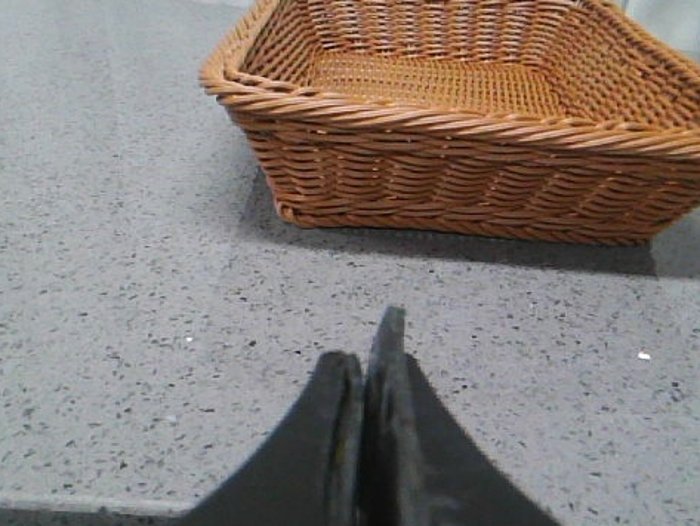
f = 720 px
At what distance from the camera does the spot at pixel (169, 245) appear?
A) 70.7 cm
B) 46.3 cm
C) 30.3 cm
D) 108.0 cm
=> C) 30.3 cm
Which object lies further away from the lens, the spot at pixel (338, 381) or the spot at pixel (474, 3)?
A) the spot at pixel (474, 3)
B) the spot at pixel (338, 381)
=> A) the spot at pixel (474, 3)
Okay, how far behind the spot at pixel (386, 285) does the spot at pixel (28, 137) sit?
A) 30.8 cm
B) 6.0 cm
C) 10.3 cm
D) 17.8 cm
=> C) 10.3 cm
depth of the spot at pixel (76, 425)
A) 39.1 cm
B) 21.1 cm
C) 6.1 cm
D) 11.3 cm
=> B) 21.1 cm
How far does the spot at pixel (497, 319) lie from the point of view of this shot?
A) 17.2 cm
B) 27.4 cm
C) 69.3 cm
D) 43.6 cm
=> B) 27.4 cm
Find the distance between the spot at pixel (169, 245) and the spot at pixel (497, 319).
A) 6.5 cm
B) 13.7 cm
=> B) 13.7 cm
